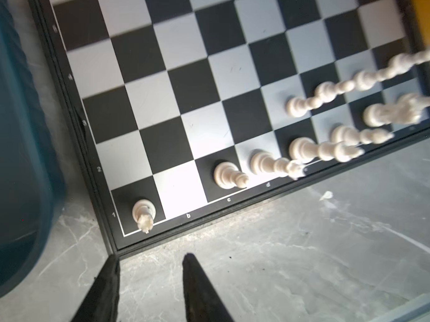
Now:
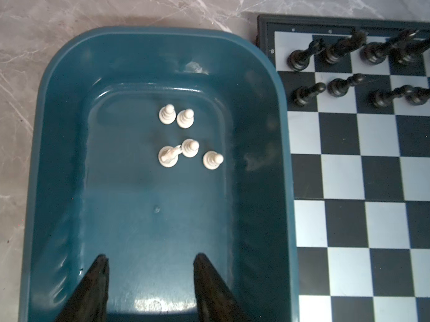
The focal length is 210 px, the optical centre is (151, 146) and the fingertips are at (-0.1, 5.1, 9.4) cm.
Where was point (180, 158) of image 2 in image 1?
out of view
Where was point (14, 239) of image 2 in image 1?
out of view
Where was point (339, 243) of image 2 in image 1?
[136, 76]
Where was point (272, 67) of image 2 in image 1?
out of view
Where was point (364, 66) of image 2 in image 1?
out of view
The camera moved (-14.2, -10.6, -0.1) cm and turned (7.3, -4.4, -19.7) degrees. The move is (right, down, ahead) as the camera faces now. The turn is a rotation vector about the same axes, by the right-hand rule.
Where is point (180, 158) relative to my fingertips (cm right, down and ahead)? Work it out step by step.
In image 1: out of view, so can't triangulate
Depth by eye ≈ 19.6 cm
Right of the camera = (x - centre x) × depth / focal length = (180 - 151) × 19.6 / 210 = 2.7 cm
Down from the camera = (y - centre y) × depth / focal length = (158 - 146) × 19.6 / 210 = 1.1 cm
From the fingertips = (right, down, depth) - fingertips = (2.7, 1.1, 19.6) - (-0.1, 5.1, 9.4) = (2.8, -4.0, 10.2) cm
Between the fingers? no
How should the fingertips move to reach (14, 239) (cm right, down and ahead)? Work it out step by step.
In image 1: out of view, so can't triangulate
Depth by eye ≈ 18.7 cm
Right of the camera ≈ -12.2 cm
Down from the camera ≈ 7.7 cm
From the fingertips = (right, down, depth) - fingertips = (-12.2, 7.7, 18.7) - (-0.1, 5.1, 9.4) = (-12.1, 2.6, 9.3) cm
Between the fingers? no
